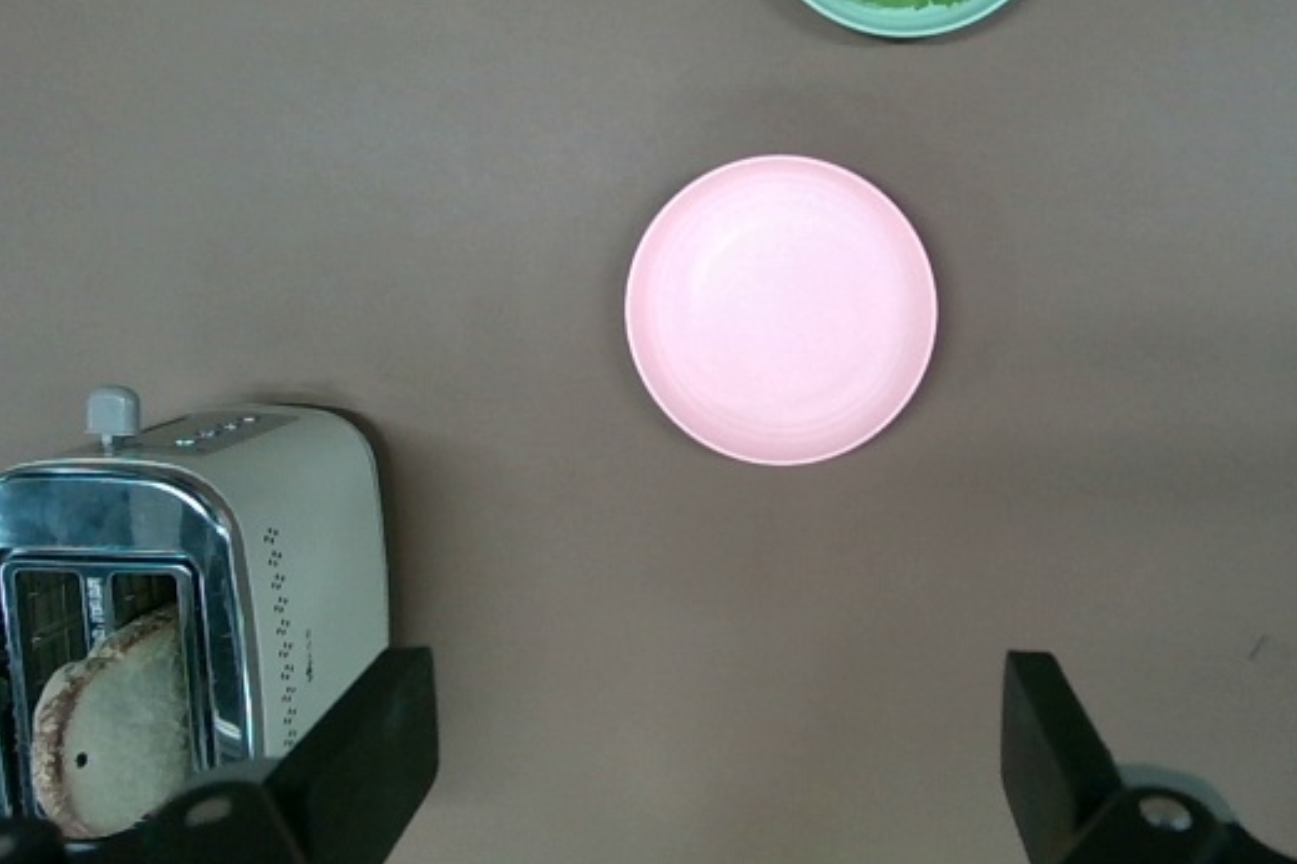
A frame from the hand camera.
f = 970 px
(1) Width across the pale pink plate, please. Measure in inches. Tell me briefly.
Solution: 7.8 in or so.
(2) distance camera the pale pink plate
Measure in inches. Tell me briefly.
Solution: Approximately 24.8 in.
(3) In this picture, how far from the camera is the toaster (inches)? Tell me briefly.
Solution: Estimated at 19.6 in.
